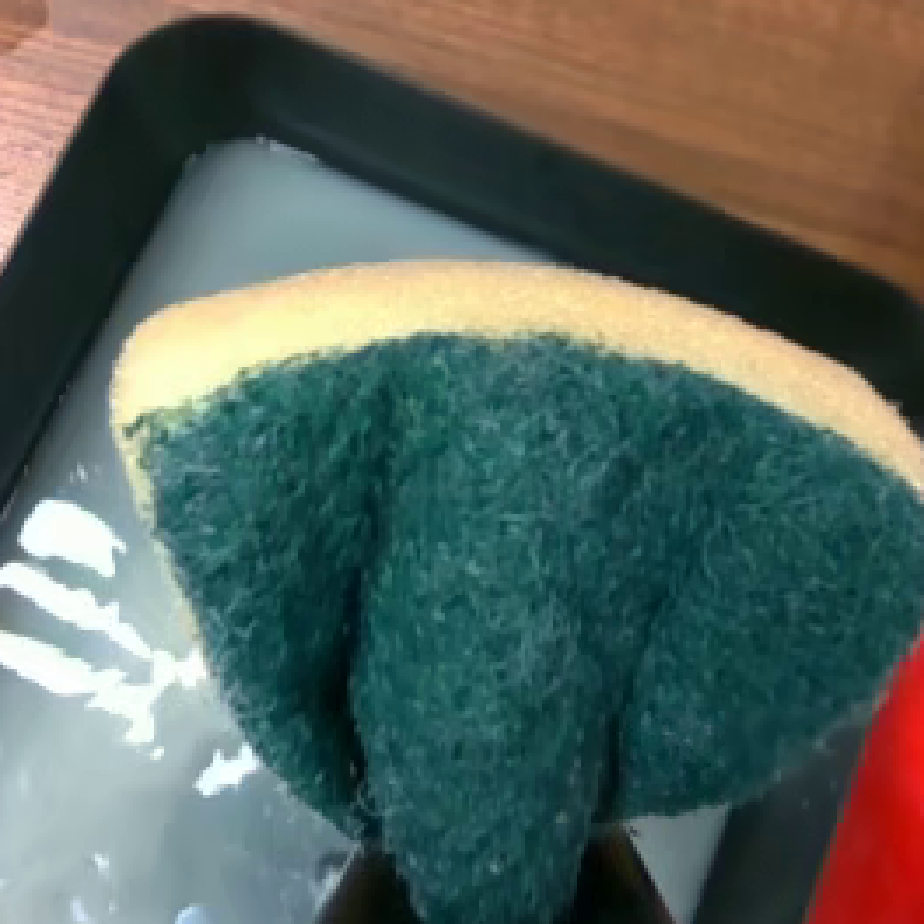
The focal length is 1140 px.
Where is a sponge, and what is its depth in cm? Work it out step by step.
Pixel: (544, 512)
Endpoints: (259, 754), (802, 351)
Apparent size = √((802 - 259)² + (754 - 351)²) = 676 px
Real size ≈ 4.4 cm
Depth = focal length × real size / apparent size = 1140 × 4.4 / 676 = 7.4 cm
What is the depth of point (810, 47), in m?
0.29
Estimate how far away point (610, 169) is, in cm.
23.3
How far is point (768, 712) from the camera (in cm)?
7.7
